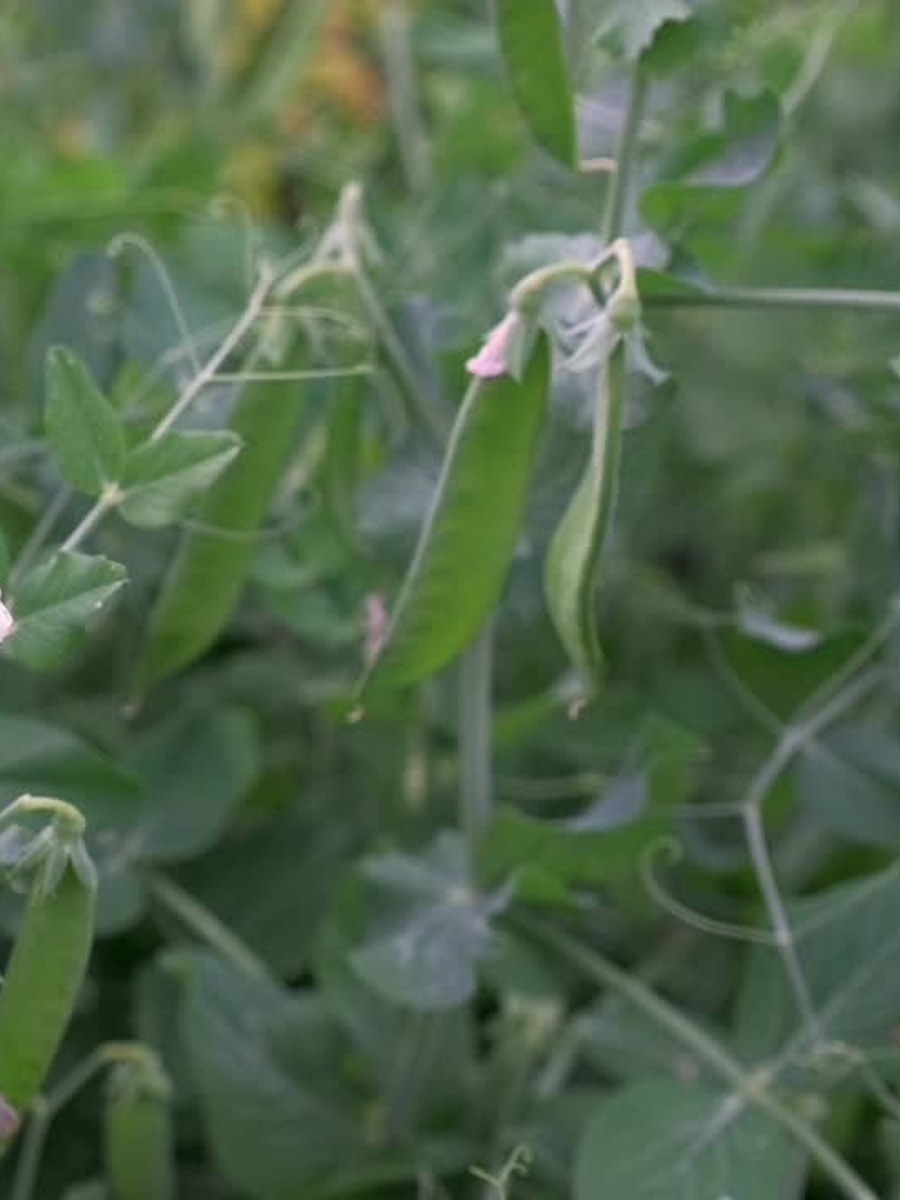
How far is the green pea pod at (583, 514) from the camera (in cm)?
75.2
